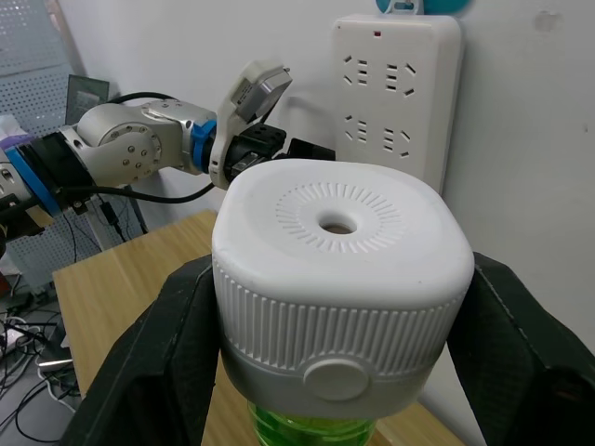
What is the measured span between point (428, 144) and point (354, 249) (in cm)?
18.7

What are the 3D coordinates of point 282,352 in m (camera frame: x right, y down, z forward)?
(-0.003, 0.025, 0.069)

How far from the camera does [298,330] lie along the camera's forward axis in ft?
0.216

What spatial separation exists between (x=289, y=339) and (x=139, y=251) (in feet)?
2.232

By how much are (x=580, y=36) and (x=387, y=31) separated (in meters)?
0.098

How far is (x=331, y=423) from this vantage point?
0.086 m

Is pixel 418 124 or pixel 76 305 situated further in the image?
pixel 76 305

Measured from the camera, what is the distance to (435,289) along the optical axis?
6.7 centimetres

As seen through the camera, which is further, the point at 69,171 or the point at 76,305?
the point at 76,305

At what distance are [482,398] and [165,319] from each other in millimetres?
64

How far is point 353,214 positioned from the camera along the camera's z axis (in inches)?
3.48

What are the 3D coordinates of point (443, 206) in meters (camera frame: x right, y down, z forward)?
(0.037, -0.003, 0.092)

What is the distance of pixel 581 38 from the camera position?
6.90 inches

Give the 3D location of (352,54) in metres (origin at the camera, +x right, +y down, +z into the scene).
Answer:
(0.037, -0.114, 0.248)

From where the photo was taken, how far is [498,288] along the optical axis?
7.2cm

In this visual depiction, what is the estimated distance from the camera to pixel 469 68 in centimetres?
22.1

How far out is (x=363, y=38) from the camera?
0.235 metres

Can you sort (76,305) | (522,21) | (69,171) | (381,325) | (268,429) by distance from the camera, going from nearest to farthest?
(381,325) → (268,429) → (522,21) → (69,171) → (76,305)

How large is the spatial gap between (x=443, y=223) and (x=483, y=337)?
0.085 ft

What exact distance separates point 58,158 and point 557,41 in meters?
0.349

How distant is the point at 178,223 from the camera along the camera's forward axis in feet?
2.462

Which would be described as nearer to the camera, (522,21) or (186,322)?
(186,322)

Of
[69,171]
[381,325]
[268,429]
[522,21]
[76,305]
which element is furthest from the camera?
[76,305]
